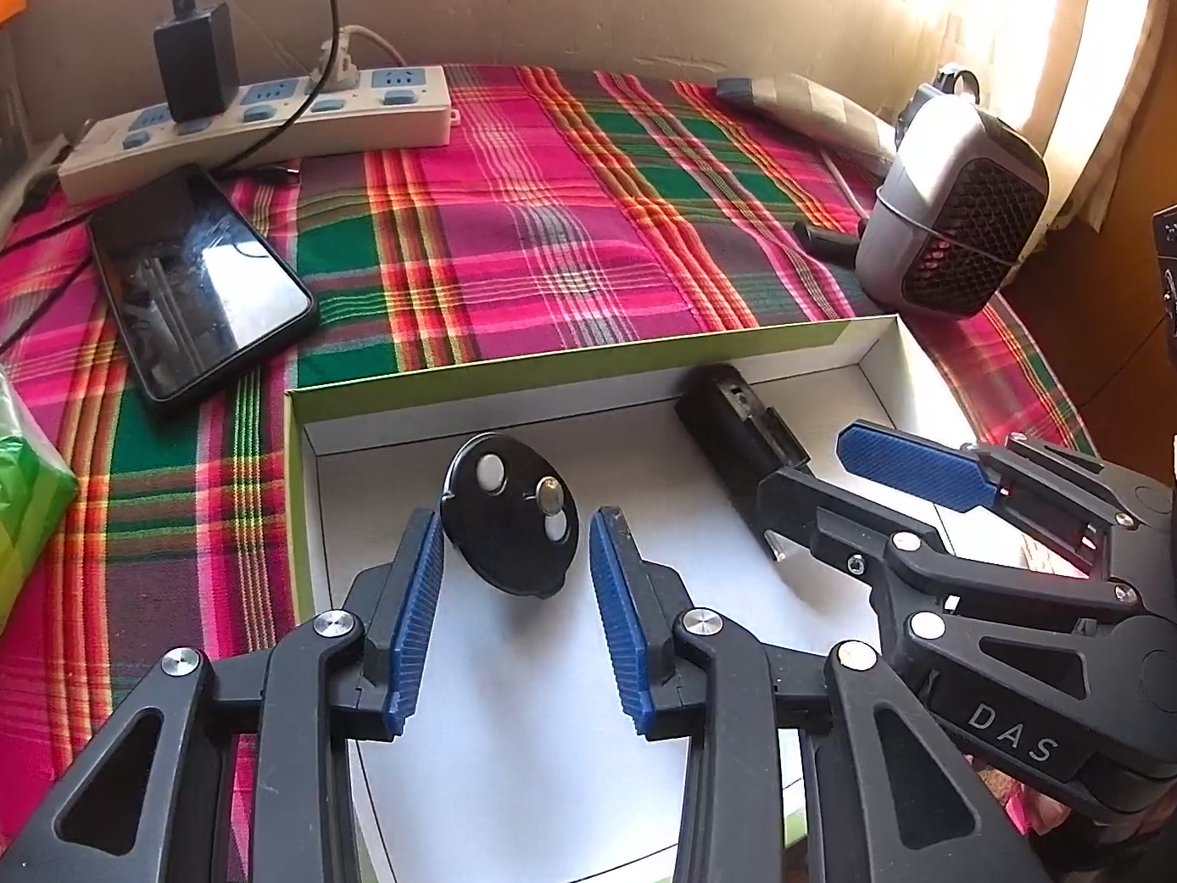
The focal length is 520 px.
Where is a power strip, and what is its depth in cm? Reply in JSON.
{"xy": [399, 106], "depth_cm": 25.4}
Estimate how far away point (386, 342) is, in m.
0.187
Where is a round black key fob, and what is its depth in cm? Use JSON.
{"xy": [508, 511], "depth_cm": 12.8}
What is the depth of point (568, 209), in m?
0.249
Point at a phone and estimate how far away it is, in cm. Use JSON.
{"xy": [207, 301], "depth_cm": 17.9}
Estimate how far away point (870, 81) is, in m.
0.451
